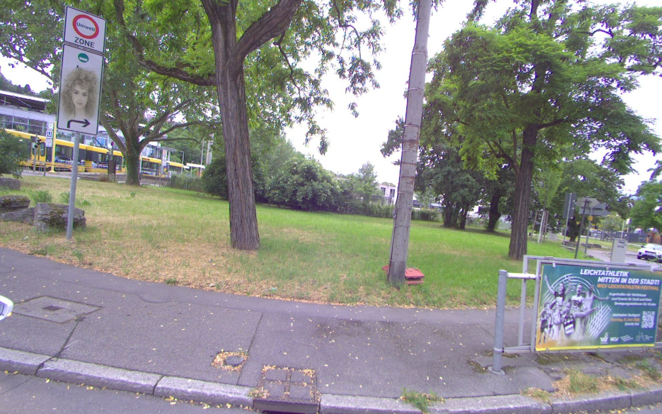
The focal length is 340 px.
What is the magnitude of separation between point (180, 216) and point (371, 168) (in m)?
61.7

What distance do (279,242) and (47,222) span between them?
453 centimetres

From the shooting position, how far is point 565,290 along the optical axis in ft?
11.6

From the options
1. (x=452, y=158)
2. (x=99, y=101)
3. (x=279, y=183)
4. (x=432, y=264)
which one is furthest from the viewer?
(x=452, y=158)

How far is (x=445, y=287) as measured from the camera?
593 centimetres

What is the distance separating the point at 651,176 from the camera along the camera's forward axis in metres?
46.5

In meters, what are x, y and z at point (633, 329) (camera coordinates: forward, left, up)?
(3.87, -3.43, -1.24)

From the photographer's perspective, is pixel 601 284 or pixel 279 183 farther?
pixel 279 183

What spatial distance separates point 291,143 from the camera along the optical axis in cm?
6016

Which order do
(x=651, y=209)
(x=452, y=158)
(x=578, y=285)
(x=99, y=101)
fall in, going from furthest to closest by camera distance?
(x=651, y=209) → (x=452, y=158) → (x=99, y=101) → (x=578, y=285)

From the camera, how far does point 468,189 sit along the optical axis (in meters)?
23.3

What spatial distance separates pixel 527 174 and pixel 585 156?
1.82m

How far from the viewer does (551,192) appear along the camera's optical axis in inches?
865

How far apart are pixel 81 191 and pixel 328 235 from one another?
42.4 ft

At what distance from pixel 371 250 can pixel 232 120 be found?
4.88m

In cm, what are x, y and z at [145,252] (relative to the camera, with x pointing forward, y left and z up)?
(617, 340, -64)

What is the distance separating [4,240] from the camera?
585 cm

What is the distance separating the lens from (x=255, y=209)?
282 inches

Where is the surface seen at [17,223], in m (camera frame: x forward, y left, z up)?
(7.22, 6.68, -0.14)

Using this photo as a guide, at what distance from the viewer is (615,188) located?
36068mm

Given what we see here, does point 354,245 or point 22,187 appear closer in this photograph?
point 354,245

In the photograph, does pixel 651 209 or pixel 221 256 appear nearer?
pixel 221 256

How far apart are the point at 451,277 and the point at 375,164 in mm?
67592
